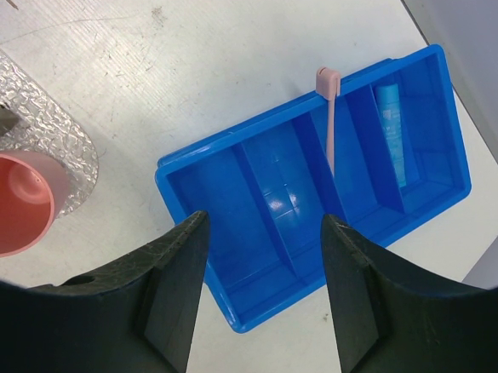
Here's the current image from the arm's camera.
- Hey, is the blue divided bin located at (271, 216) within 50 cm of your fingertips right now?
[a] Yes
[b] No
- a
- how far in front of the tool tip is the blue tube, along the approach
[a] 115.1 cm
[b] 235.6 cm
[c] 56.3 cm
[d] 27.5 cm
- d
- I need to line up with the blue tube. How far sideways?
[a] 15.2 cm to the right
[b] 15.2 cm to the left
- a
